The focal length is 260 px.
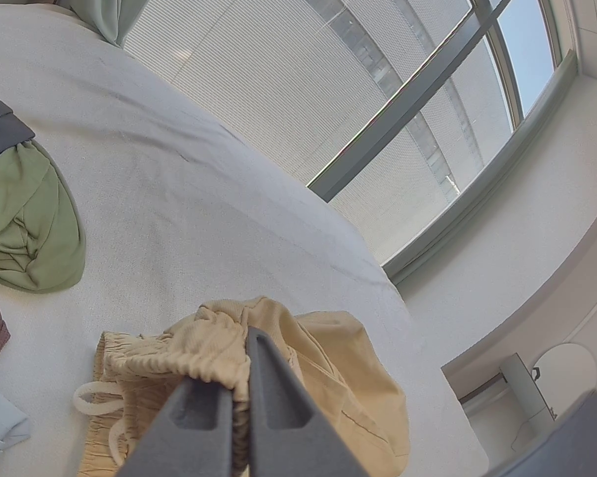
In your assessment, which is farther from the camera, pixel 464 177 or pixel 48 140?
pixel 464 177

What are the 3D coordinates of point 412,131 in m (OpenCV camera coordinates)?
(0.713, -0.612, 1.454)

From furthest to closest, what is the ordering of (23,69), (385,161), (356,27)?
1. (385,161)
2. (356,27)
3. (23,69)

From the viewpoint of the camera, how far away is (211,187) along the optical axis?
478mm

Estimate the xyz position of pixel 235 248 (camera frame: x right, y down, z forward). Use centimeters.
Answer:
(-10.0, 1.8, 40.5)

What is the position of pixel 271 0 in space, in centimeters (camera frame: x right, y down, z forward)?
(-5.6, -102.5, 82.6)

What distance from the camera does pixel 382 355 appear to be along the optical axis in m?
0.595

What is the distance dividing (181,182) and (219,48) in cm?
88.9

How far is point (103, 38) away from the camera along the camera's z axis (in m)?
0.552

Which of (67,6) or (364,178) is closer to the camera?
(67,6)

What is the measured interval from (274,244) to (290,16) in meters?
1.067

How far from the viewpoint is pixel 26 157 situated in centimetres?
13.6

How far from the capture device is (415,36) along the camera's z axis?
45.54 inches

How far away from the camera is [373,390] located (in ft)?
1.080

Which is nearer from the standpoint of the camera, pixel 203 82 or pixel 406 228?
pixel 203 82

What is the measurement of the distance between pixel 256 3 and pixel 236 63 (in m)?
0.290

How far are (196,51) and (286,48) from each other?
16.58 inches

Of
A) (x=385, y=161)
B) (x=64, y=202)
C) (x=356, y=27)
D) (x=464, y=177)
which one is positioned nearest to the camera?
(x=64, y=202)

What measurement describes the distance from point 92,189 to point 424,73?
1678 mm

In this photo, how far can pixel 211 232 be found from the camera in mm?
381

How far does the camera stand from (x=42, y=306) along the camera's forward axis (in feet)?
0.423

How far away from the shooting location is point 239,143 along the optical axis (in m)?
0.935

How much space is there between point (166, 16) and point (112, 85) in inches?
25.61
